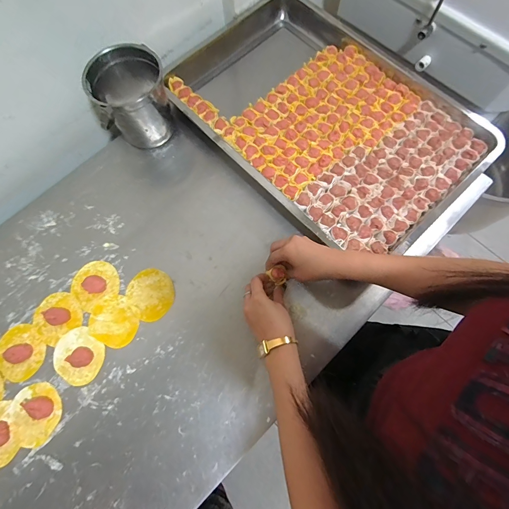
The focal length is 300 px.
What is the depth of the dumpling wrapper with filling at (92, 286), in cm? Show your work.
Edges: (74, 297), (116, 269)
Physical span ≈ 8.8 cm
Span in pixels = sqrt((116 - 74)^2 + (297 - 269)^2) = 50 px
Distance from the camera = focal length * physical span / span in pixels = 300 * 8.8 / 50 = 52.8 cm
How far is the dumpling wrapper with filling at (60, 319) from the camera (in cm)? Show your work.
Edges: (38, 332), (77, 301)
Physical span ≈ 8.5 cm
Span in pixels = sqrt((77 - 38)^2 + (332 - 301)^2) = 50 px
Distance from the camera = focal length * physical span / span in pixels = 300 * 8.5 / 50 = 51.0 cm
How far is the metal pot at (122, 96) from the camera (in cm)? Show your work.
Edges: (133, 43), (133, 146)
Physical span ≈ 19.8 cm
Span in pixels = 146 - 43 = 103 px
Distance from the camera = focal length * physical span / span in pixels = 300 * 19.8 / 103 = 57.7 cm
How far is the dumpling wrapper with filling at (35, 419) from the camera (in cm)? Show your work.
Edges: (35, 383), (35, 448)
Physical span ≈ 10.2 cm
Span in pixels = 448 - 383 = 65 px
Distance from the camera = focal length * physical span / span in pixels = 300 * 10.2 / 65 = 47.1 cm
